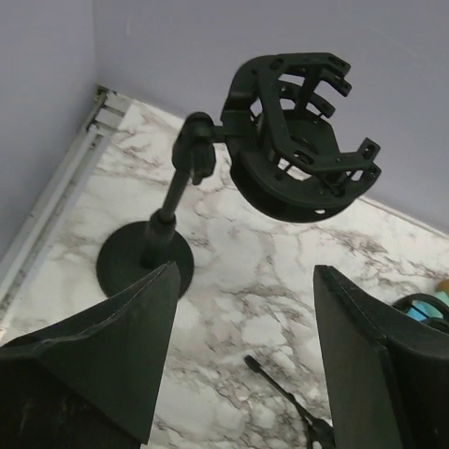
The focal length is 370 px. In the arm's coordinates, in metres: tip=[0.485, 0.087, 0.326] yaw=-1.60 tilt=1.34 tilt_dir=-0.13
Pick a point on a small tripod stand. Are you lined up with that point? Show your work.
Small tripod stand: at (319, 430)
Spot straight below the gripper: (159, 355)
Gap right in the picture ≈ 0.172 m
Gap up in the picture ≈ -0.076 m
Picture right, in the arm's axes = (cos(yaw), sin(yaw)) = (cos(-1.60), sin(-1.60)) = (-0.029, -1.000)
Picture up, in the arm's axes = (-sin(yaw), cos(yaw)) = (1.000, -0.029)
Move = gap right · picture right + gap up · picture up = 0.172 · (-0.029, -1.000) + (-0.076) · (1.000, -0.029) = (-0.081, -0.170) m
New position = tip + move = (0.485, 0.087) + (-0.081, -0.170) = (0.404, -0.083) m
Length of the move = √((-0.081)² + (-0.170)²) = 0.188 m
Lined up (within 0.02 m)? 0.188 ≥ 0.02, so no
